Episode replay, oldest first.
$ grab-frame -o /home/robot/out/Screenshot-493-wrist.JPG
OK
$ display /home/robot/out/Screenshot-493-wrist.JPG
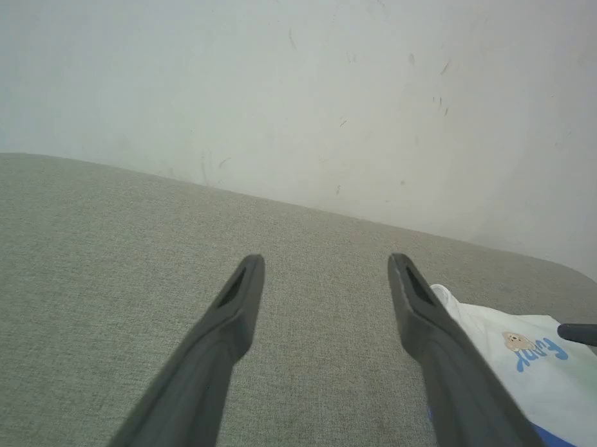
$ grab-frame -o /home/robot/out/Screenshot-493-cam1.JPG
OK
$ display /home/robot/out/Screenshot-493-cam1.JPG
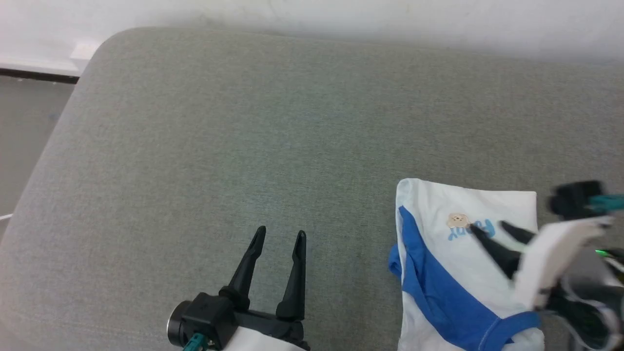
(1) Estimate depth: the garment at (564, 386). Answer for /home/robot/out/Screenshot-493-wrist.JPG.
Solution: ~21.3 cm
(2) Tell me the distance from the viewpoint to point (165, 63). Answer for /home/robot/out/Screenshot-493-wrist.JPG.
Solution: ~52.9 cm
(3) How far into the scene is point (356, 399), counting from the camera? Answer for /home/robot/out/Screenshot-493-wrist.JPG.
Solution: ~22.9 cm
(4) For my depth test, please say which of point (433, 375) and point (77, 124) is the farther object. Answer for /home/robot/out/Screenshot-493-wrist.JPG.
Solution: Point (77, 124)
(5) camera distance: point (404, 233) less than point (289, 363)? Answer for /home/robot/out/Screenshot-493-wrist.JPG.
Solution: No
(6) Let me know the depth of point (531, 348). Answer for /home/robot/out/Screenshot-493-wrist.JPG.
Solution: ~24.0 cm
